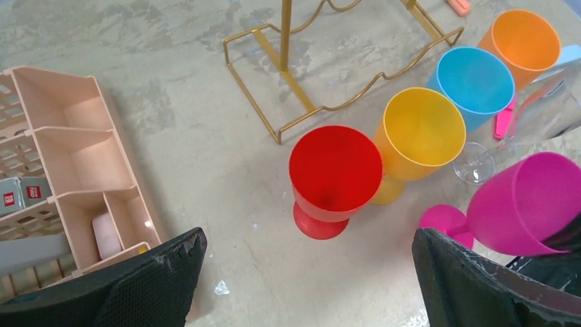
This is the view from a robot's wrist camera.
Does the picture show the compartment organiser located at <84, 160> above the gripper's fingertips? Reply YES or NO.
YES.
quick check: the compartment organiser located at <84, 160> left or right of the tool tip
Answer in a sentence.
Measured against the claw, the compartment organiser located at <84, 160> lies left.
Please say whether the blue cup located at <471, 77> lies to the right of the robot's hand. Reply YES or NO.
YES
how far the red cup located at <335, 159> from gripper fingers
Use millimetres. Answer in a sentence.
Measured from the fingertips, the red cup located at <335, 159> is 211 mm away.
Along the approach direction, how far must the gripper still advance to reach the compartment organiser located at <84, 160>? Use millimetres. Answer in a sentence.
The axial distance from the jaws to the compartment organiser located at <84, 160> is 210 mm.
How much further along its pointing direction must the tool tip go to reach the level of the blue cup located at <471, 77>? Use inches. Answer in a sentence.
Along the tool axis, the blue cup located at <471, 77> sits beyond the tool tip by 10.5 in.
